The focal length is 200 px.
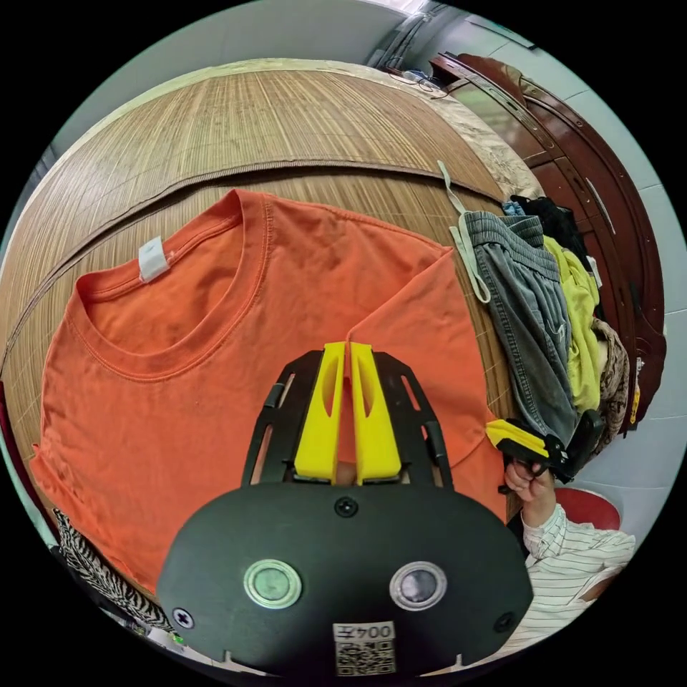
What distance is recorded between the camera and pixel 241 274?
0.157 metres

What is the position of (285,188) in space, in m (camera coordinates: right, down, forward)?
(-0.071, -0.186, 0.183)

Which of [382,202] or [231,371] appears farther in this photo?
[382,202]

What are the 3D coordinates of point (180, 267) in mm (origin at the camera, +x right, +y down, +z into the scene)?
(-154, -77, 141)

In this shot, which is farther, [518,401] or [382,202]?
[518,401]

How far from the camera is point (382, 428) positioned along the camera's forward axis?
0.076 m

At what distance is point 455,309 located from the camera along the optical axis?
228 mm

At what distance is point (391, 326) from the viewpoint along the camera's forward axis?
20.4 centimetres

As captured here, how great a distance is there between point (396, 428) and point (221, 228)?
0.713 ft

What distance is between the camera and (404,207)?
9.30 inches

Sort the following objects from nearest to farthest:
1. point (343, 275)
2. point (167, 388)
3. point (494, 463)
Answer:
point (167, 388), point (343, 275), point (494, 463)

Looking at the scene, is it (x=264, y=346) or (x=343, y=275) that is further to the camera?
(x=343, y=275)

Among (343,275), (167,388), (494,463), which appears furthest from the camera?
(494,463)

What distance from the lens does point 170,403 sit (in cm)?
13.4

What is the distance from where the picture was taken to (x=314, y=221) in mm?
178

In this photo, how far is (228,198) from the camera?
0.139 meters

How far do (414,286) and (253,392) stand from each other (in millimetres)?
193

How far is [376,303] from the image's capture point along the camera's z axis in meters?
0.208

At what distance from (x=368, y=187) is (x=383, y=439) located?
292 mm

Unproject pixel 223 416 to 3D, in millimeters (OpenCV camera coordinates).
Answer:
(-106, 57, 150)

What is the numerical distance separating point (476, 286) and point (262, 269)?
296 millimetres

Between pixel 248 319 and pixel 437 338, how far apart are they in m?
0.200

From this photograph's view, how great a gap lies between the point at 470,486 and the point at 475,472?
0.079 ft
